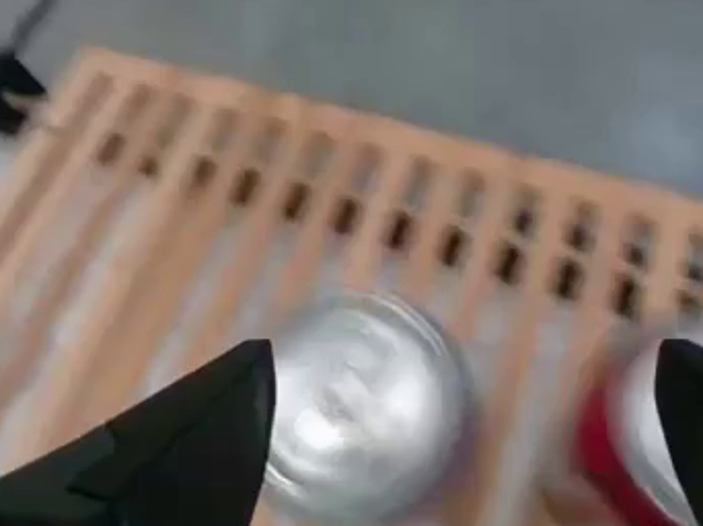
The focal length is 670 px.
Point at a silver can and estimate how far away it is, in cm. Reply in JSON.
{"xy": [364, 434], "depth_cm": 16.3}
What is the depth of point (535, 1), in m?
1.624
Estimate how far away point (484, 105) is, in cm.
151.1
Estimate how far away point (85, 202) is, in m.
0.342
